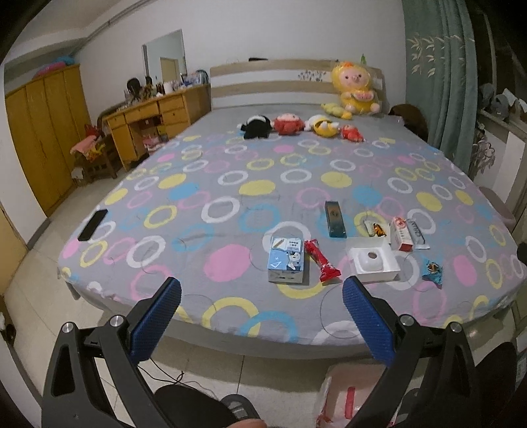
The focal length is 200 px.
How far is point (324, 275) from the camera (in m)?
0.345
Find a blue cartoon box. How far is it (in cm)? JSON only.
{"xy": [286, 254], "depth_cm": 36.4}
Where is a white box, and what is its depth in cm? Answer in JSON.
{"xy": [359, 247], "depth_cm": 41.2}
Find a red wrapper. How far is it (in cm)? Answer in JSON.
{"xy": [328, 272], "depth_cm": 34.3}
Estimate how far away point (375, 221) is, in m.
0.473
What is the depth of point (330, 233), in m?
0.440
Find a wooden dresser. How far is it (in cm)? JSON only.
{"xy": [180, 109], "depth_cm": 154.1}
